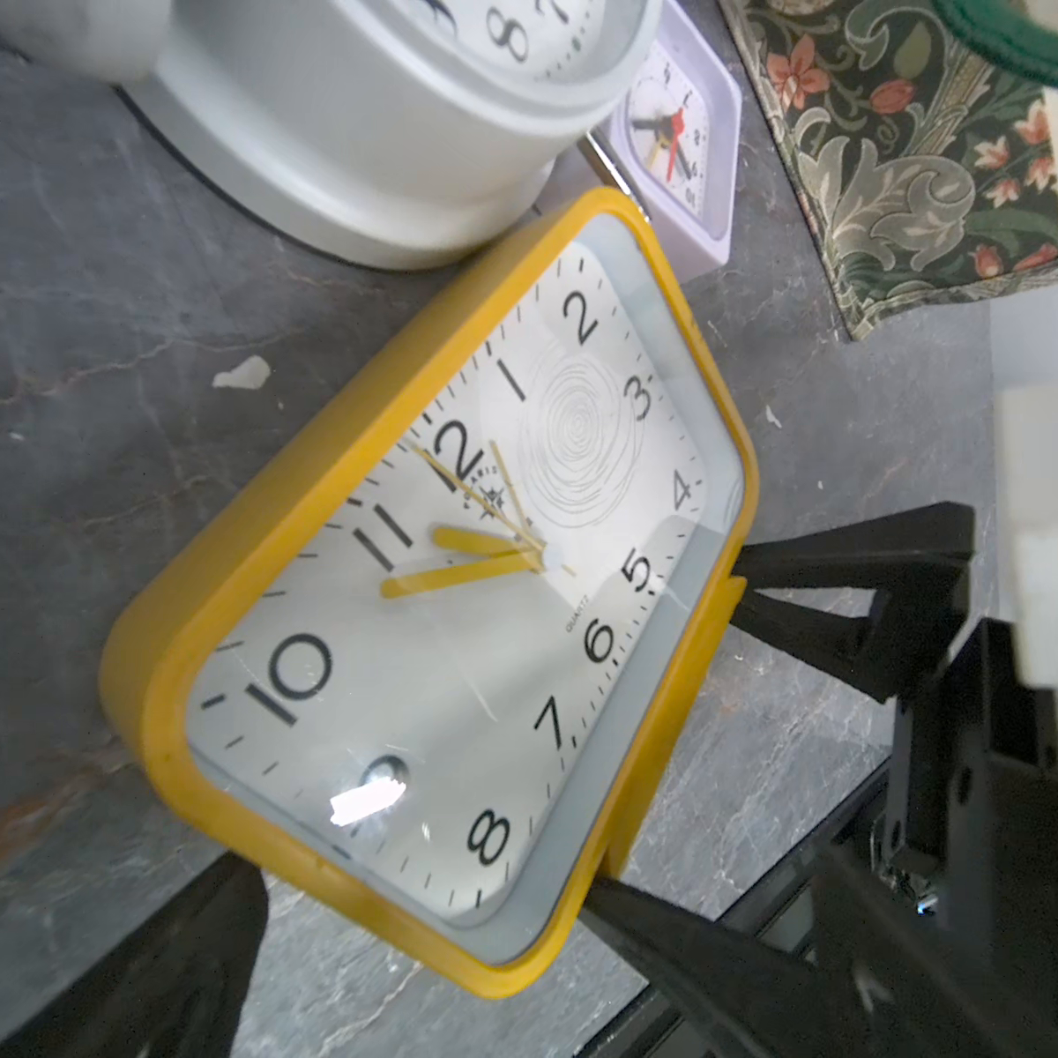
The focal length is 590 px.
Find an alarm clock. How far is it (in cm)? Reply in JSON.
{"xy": [406, 670], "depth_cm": 11.1}
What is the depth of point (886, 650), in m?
0.179
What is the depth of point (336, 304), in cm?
13.4
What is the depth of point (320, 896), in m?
0.093
